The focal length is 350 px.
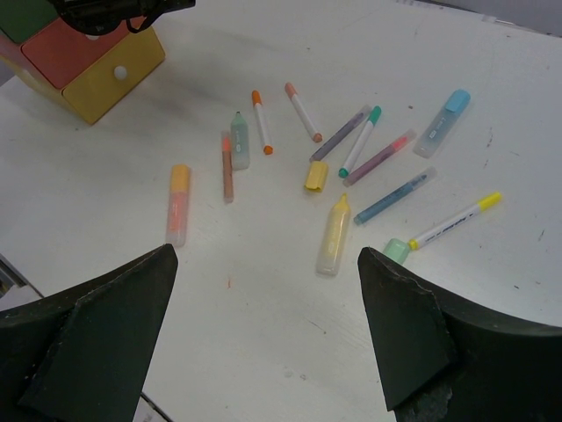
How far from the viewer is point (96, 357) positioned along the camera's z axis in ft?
0.29

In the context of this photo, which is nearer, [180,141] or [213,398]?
[213,398]

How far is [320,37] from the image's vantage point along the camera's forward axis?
1.900 ft

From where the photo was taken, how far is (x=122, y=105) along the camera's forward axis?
579mm

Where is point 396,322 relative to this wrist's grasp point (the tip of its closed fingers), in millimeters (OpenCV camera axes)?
(41, 15, -46)

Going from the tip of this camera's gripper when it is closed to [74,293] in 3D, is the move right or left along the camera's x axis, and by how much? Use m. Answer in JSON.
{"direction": "left", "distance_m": 0.049}

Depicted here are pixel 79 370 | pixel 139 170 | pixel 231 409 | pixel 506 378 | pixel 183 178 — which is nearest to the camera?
pixel 506 378

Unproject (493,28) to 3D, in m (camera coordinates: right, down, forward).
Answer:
(0.328, -0.289, 0.525)

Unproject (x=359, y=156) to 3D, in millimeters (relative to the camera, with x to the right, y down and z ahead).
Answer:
(104, -80, 456)

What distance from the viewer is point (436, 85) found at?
1.605 ft

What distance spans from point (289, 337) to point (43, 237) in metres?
0.37

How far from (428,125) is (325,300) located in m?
0.28

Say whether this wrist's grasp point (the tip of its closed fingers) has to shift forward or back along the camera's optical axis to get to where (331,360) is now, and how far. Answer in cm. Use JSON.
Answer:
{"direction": "forward", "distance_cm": 19.6}

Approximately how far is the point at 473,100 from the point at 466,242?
215mm

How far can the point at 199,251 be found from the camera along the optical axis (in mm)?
426

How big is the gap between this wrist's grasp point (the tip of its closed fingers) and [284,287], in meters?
0.25

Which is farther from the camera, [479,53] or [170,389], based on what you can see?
[479,53]

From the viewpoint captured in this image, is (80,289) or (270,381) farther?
(270,381)

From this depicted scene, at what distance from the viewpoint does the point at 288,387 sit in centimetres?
33.9

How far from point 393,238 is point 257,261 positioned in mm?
158

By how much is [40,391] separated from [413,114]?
49.7 centimetres

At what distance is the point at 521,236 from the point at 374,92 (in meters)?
0.27

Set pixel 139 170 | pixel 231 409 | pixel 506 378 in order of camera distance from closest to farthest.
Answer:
1. pixel 506 378
2. pixel 231 409
3. pixel 139 170

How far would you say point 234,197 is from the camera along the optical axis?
1.493ft

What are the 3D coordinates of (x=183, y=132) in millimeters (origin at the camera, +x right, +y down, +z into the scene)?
(-149, -128, 525)

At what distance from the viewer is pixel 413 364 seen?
91 mm

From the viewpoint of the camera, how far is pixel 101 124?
56.5 cm
